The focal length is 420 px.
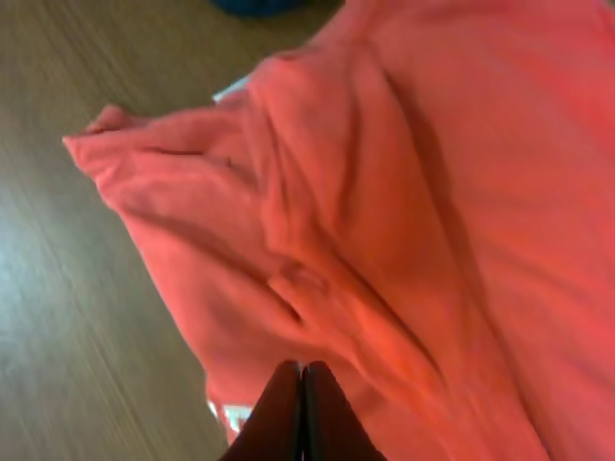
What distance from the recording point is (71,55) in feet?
0.90

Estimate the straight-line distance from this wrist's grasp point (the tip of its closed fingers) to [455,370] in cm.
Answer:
12.9

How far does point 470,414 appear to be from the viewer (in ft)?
0.63

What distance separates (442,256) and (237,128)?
0.13m

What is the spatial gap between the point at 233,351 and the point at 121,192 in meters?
0.11

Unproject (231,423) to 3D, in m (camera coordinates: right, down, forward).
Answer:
(-0.035, 0.089, 0.191)

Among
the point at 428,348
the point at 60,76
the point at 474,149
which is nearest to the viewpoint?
the point at 428,348

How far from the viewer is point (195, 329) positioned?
0.671ft

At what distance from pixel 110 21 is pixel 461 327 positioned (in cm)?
29.7

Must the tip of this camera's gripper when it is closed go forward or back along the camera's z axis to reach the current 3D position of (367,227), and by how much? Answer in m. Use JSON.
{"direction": "forward", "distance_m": 0.118}

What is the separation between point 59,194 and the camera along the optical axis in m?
0.24

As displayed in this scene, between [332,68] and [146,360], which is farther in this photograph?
[332,68]

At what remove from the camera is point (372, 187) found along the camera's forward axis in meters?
0.22

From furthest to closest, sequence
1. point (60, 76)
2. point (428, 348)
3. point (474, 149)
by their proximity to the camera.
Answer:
point (60, 76) → point (474, 149) → point (428, 348)

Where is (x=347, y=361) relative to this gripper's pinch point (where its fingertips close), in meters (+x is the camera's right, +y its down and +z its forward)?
(0.021, 0.028, 0.105)

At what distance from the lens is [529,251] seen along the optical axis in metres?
0.22

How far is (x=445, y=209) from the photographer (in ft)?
0.74

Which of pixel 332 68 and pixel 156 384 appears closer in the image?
pixel 156 384

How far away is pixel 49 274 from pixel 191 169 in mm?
96

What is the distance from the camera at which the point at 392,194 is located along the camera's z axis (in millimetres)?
217

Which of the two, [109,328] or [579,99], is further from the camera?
[579,99]

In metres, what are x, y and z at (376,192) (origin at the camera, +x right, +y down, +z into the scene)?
(0.035, -0.020, 0.216)

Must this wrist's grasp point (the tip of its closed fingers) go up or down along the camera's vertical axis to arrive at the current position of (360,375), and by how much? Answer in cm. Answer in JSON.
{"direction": "down", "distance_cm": 3.4}

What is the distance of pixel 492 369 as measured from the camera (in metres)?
0.20

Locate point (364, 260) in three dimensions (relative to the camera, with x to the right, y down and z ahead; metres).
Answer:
(0.029, 0.015, 0.210)

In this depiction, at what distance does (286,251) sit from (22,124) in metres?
0.19

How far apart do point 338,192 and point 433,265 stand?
0.200ft
